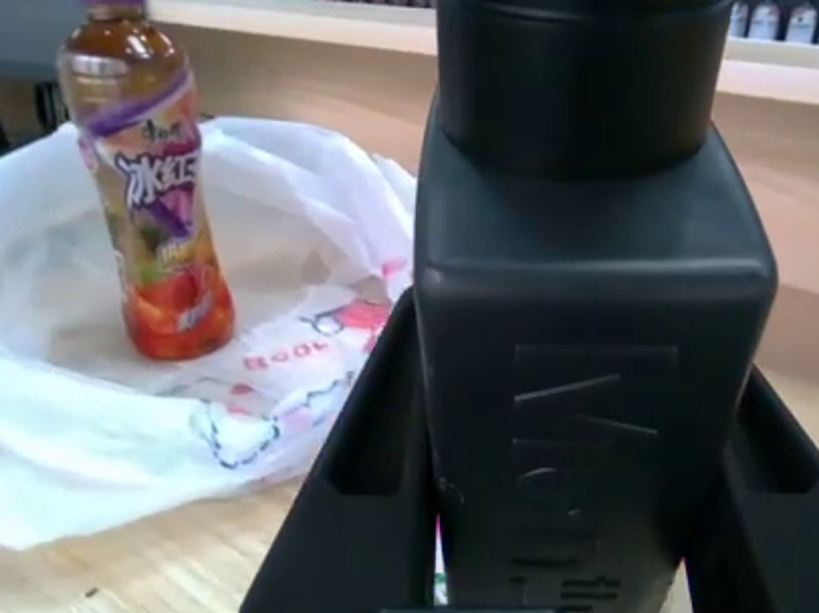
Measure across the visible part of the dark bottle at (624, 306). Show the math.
Real span ≈ 3.3 cm
Edge pixels: (418, 306), (769, 306)
Span in pixels = 769 - 418 = 351 px
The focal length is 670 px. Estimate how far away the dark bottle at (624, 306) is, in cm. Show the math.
Depth = focal length × real span / span in pixels = 670 × 3.3 / 351 = 6.3 cm
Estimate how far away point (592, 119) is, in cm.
6.4
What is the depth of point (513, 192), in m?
0.067
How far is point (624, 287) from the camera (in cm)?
6.0
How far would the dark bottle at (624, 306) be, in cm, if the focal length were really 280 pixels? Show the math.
Depth = focal length × real span / span in pixels = 280 × 3.3 / 351 = 2.6 cm
